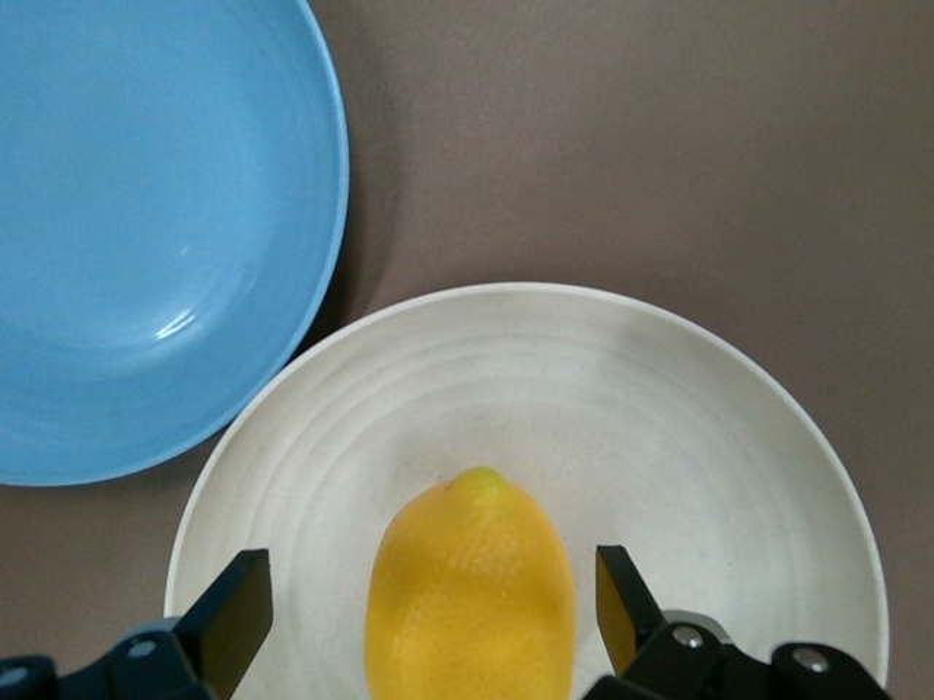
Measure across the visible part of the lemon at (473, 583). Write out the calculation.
Actual size: about 5.6 cm
Endpoints: (371, 583), (572, 583)
Apparent size = 572 - 371 = 201 px
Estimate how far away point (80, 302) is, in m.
0.190
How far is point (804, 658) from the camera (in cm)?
9.5
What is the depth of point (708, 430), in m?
0.187
